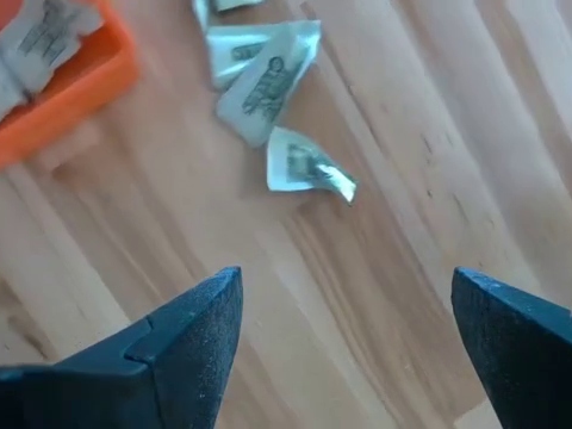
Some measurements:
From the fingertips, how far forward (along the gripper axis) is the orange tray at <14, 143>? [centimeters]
7.6 cm
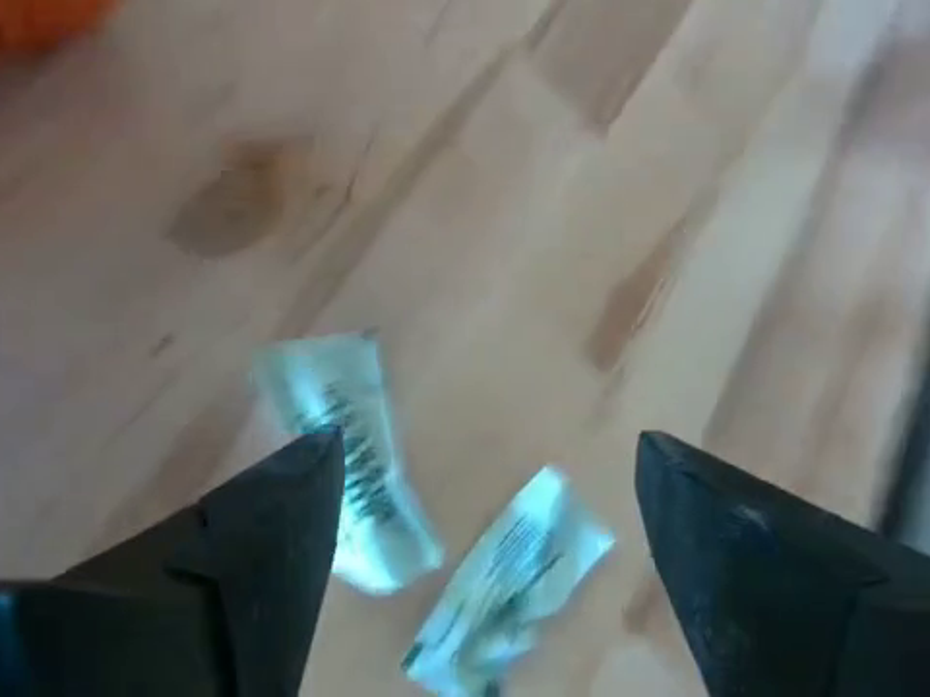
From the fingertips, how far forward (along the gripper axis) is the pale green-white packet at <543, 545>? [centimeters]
4.4 cm
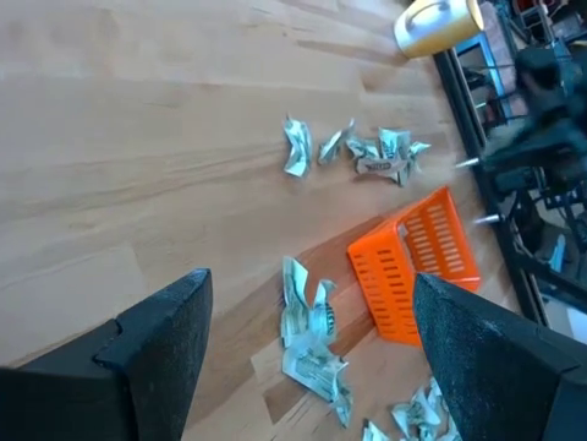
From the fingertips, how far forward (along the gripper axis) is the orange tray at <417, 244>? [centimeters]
30.9 cm
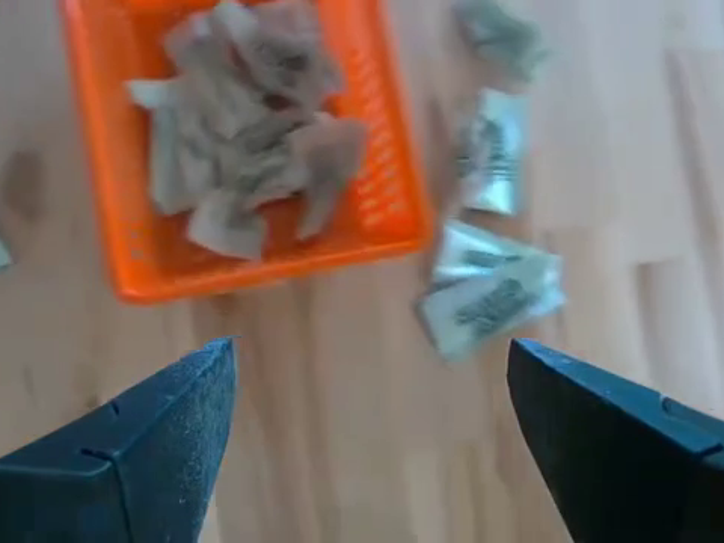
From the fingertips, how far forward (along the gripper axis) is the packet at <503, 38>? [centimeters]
17.4 cm
